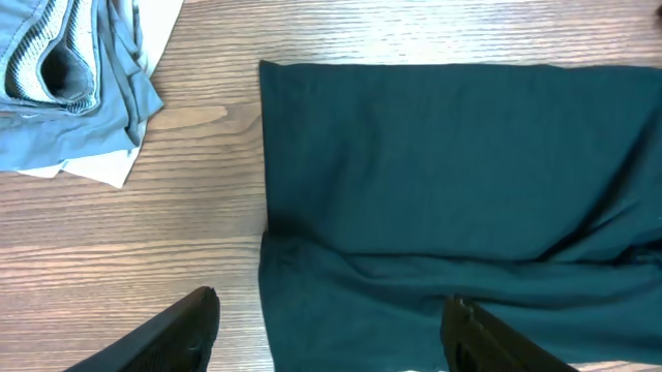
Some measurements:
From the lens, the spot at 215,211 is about 31.7 centimeters away.
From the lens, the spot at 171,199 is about 31.4 centimeters away.
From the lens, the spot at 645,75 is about 29.8 centimeters away.
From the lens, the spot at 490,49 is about 29.4 centimeters away.
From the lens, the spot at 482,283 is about 32.5 centimeters away.
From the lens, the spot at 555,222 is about 31.7 centimeters away.
